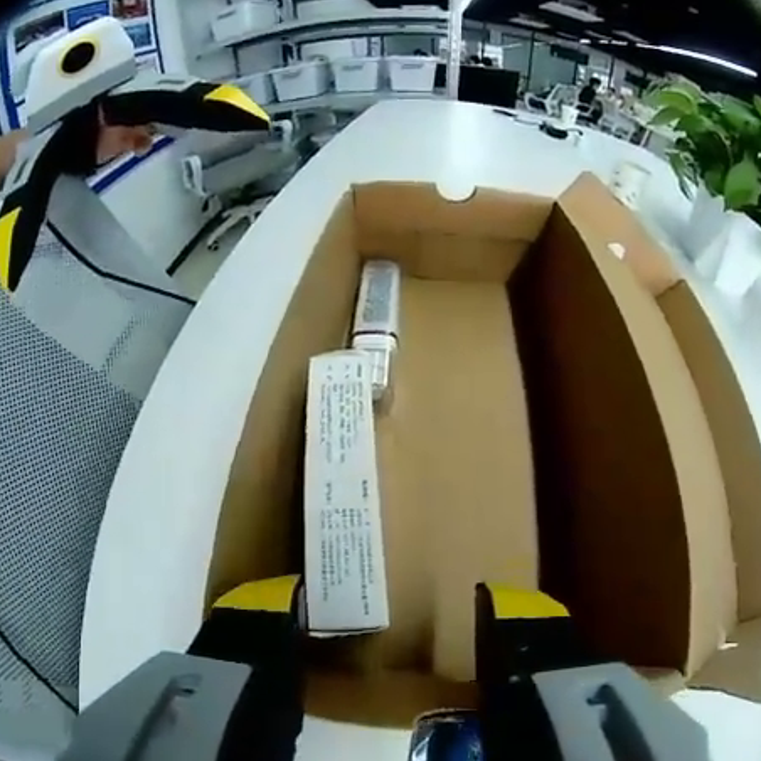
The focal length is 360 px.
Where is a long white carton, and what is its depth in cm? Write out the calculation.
Location: (344, 522)
Edge pixels: (305, 495), (378, 490)
Apparent size = √((378 − 305)² + (495 − 490)²) = 73 px
Real size ≈ 2.6 cm
Depth = focal length × real size / apparent size = 360 × 2.6 / 73 = 12.8 cm
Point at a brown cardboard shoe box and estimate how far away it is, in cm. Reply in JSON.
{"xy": [568, 445], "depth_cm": 18.2}
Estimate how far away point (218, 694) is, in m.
0.046
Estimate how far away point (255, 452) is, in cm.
12.0
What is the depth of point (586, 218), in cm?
21.5
